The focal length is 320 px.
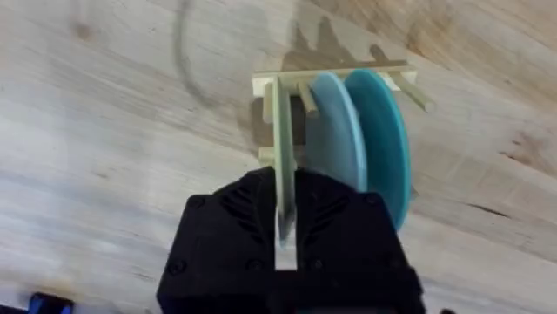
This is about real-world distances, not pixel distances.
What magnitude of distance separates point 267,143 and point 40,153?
0.205m

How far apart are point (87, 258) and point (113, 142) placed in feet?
0.521

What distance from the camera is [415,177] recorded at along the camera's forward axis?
0.308 meters

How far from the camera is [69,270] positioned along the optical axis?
361 mm

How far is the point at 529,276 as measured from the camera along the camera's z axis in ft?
1.255

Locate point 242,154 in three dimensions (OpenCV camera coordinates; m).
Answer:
(-0.037, 0.002, 0.292)

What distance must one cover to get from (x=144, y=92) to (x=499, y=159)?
324mm

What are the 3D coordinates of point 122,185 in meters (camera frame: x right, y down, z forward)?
(-0.154, 0.032, 0.306)

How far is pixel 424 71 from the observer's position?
257mm

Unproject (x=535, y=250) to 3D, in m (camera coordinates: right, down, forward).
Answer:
(0.288, 0.112, 0.361)

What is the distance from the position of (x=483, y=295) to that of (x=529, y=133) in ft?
0.750

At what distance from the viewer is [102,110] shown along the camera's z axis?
26.8 centimetres

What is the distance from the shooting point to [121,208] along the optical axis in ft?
1.047

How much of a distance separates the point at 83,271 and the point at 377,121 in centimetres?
36.5

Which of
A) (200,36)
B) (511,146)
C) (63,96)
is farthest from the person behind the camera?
(511,146)

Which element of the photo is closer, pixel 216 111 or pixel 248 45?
pixel 248 45

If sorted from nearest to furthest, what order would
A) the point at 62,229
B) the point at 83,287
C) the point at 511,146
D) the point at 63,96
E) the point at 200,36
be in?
1. the point at 200,36
2. the point at 63,96
3. the point at 511,146
4. the point at 62,229
5. the point at 83,287

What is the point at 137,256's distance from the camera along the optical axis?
353 millimetres

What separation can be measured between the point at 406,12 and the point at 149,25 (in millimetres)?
191

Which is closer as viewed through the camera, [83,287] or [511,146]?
[511,146]

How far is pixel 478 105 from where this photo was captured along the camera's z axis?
0.272 metres

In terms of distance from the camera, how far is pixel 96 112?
0.881 ft

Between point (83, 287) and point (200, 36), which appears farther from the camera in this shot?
point (83, 287)
